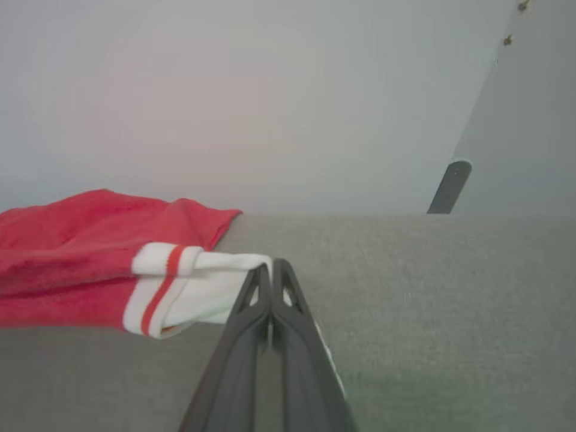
The nearer to the camera, of the dark grey post near (447, 189) and the plain white wall near (244, 90), is the plain white wall.
Comparing how far the point at (102, 363) and the point at (187, 181) are from the camera, the nearer is the point at (102, 363).
Looking at the point at (288, 206) and the point at (271, 141), what sits nearer the lens is the point at (271, 141).
Checking the point at (172, 360) against the point at (411, 237), the farther from the camera turns out to be the point at (411, 237).
The segment joining the dark grey post near (447, 189) and the plain white wall near (244, 90) has a length of 0.348m.
From the viewpoint of this photo, the point at (347, 170) is 0.448m away.
Going straight from the point at (172, 360) to the point at (271, 141) covers 0.302m.
